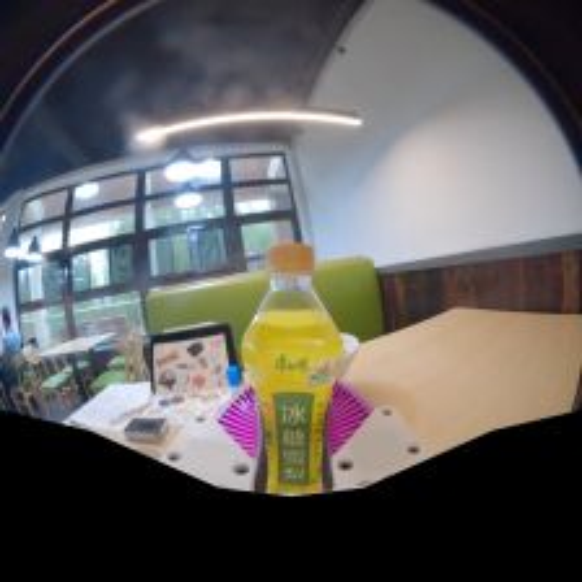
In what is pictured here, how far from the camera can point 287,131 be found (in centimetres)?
266.8

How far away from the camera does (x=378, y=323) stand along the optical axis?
136.7 centimetres

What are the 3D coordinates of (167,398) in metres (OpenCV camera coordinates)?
(-0.314, 0.274, 0.457)

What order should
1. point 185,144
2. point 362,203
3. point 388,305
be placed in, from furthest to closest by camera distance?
1. point 185,144
2. point 362,203
3. point 388,305

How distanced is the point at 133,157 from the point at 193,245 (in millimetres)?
1811

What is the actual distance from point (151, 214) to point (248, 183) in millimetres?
1457

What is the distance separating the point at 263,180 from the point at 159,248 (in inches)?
69.56

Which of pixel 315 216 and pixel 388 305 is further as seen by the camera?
pixel 315 216

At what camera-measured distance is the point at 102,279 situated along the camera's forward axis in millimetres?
2261

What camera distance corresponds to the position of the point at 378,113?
48.23 inches

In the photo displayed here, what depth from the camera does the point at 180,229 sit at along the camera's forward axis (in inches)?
107.33

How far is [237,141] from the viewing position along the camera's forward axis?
273.3 centimetres

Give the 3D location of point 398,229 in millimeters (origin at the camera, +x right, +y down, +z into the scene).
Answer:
(739, -416, 1419)

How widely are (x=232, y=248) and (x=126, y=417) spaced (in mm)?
2768

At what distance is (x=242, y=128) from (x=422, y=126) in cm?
246.4

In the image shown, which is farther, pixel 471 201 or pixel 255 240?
pixel 255 240

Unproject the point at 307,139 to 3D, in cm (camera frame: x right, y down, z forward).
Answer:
(19.6, -191.3, 241.6)

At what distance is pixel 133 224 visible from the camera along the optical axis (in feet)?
8.067

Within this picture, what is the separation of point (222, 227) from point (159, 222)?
0.909m

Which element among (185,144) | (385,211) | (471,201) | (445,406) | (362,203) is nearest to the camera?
(445,406)

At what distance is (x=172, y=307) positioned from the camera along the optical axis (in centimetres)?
110.6

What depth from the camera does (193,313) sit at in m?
1.130

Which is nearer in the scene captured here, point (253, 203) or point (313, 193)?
point (313, 193)
